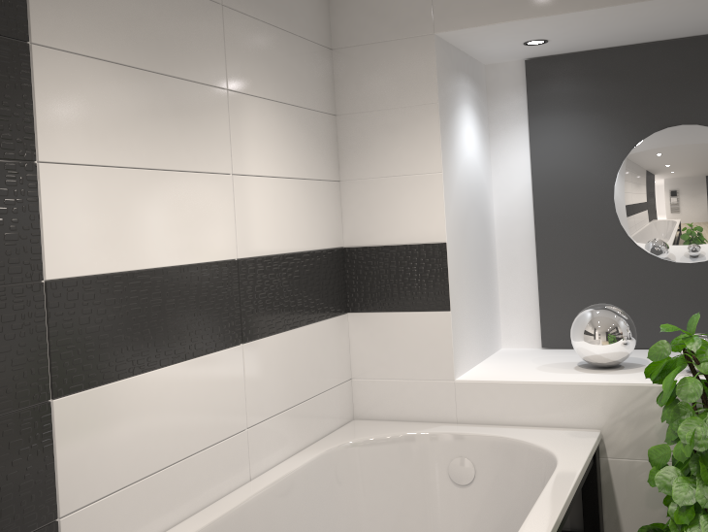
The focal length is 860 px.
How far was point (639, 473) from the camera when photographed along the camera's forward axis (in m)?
3.25

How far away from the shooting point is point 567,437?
3.19 metres

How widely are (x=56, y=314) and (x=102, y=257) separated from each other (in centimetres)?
22

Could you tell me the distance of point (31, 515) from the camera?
1943mm

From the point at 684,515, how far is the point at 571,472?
41cm

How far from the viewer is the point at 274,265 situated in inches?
121

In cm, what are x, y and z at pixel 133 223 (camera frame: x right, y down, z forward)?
(-60, -11, 232)

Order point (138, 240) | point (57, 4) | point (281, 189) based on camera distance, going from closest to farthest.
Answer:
point (57, 4) < point (138, 240) < point (281, 189)

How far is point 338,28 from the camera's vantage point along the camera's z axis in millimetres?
3592

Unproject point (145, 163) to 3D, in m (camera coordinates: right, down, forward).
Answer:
(-0.58, -0.29, 2.38)

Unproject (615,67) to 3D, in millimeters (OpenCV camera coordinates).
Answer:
(1202, -914, 3964)

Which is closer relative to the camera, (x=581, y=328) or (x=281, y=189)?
(x=281, y=189)

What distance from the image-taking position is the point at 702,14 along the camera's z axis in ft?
11.2

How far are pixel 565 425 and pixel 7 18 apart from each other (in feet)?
8.03

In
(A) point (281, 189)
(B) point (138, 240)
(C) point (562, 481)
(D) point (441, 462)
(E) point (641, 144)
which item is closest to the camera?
(B) point (138, 240)

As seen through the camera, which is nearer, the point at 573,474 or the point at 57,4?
the point at 57,4

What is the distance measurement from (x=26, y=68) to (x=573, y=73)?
2.78 m

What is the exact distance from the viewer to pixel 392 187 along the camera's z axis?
355 centimetres

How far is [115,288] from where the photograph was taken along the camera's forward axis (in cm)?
224

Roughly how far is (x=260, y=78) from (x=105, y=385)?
1309mm

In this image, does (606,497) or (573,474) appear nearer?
(573,474)

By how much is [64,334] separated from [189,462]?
0.67 meters

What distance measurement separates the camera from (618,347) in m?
3.48
